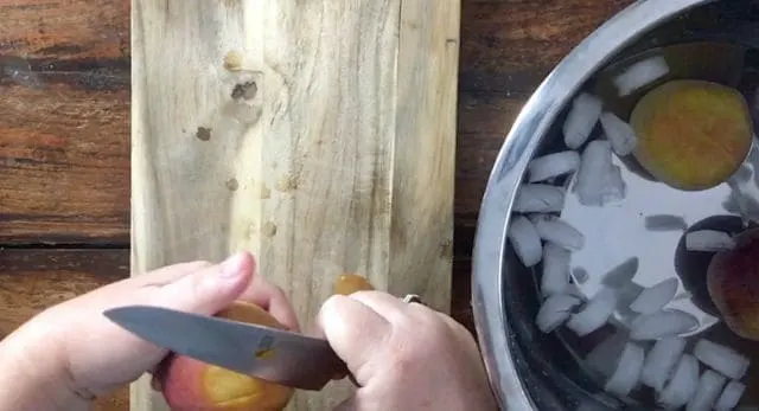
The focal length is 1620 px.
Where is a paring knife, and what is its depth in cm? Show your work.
Position in the image: (236, 346)
Endpoints: (103, 313), (348, 374)
Size in pixels = sqrt((348 - 103)**2 + (374 - 313)**2) = 252 px
Actual size ~ 13.1 cm
Distance = focal length * actual size / size in pixels = 1620 * 13.1 / 252 = 84.2 cm
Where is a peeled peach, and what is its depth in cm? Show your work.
Position in the image: (691, 133)
Endpoints: (636, 134), (752, 132)
Size in pixels = sqrt((752 - 636)**2 + (134 - 132)**2) = 116 px
Actual size ~ 7.2 cm
Distance = focal length * actual size / size in pixels = 1620 * 7.2 / 116 = 100.6 cm
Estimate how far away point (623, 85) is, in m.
0.998
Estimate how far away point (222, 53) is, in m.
1.000
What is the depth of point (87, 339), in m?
0.934
